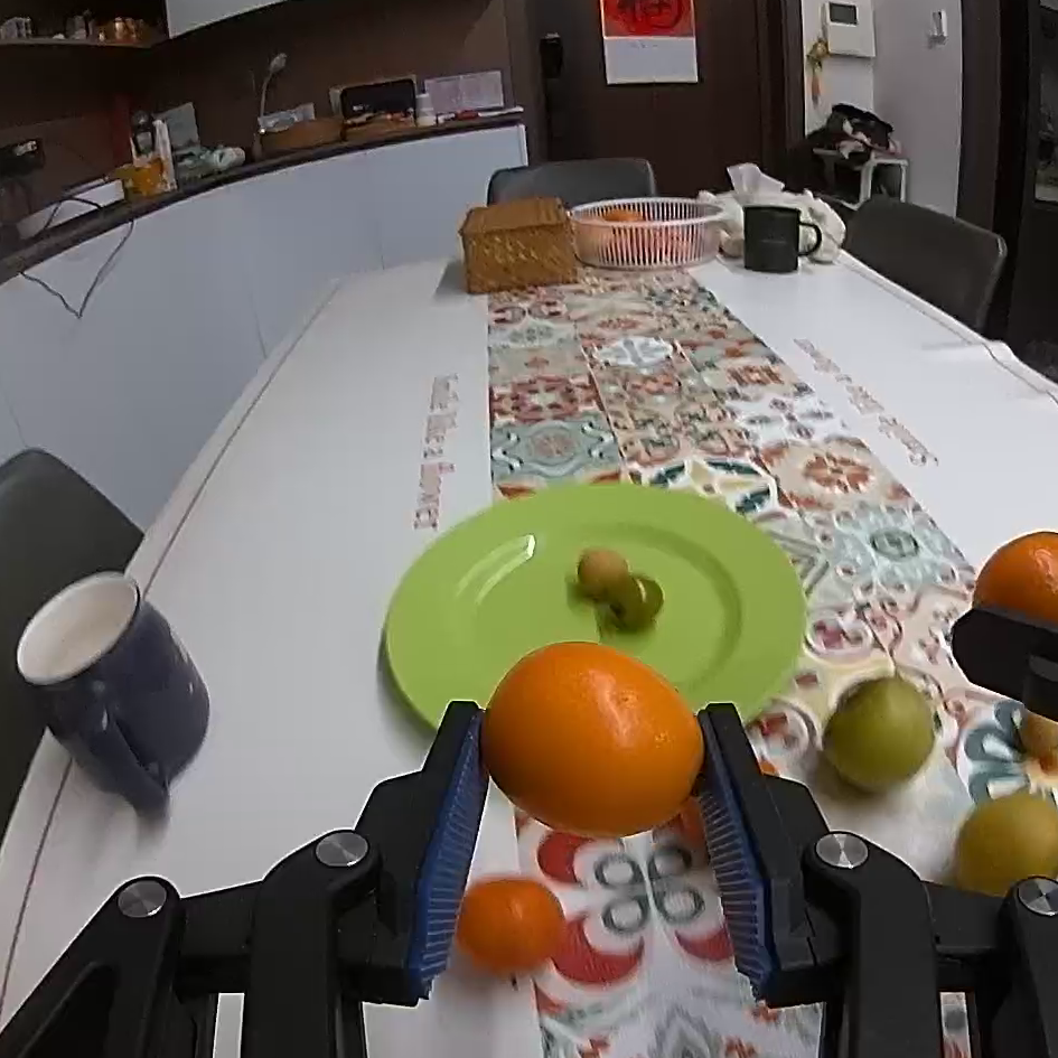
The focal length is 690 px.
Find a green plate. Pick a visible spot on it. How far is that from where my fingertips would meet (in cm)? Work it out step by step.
Where the fingertips would meet: pixel (588, 727), depth ~ 13.1 cm
Green plate: pixel (488, 591), depth ~ 39.2 cm
Forward = object depth - fingertip depth = 39.2 - 13.1 = 26.1 cm
Right of the fingertips ~ -5.8 cm
Down from the fingertips ~ -1.0 cm
Total distance = sqrt(forward**2 + right**2 + down**2) = sqrt(26.1**2 + (-5.8)**2 + (-1.0)**2) = 26.8 cm
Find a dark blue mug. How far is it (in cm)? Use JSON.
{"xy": [128, 703], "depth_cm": 26.4}
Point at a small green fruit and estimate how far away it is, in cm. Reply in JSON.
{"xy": [880, 733], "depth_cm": 25.1}
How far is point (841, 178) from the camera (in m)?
1.964
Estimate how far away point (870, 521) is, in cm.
43.3
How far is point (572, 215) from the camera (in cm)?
105.1
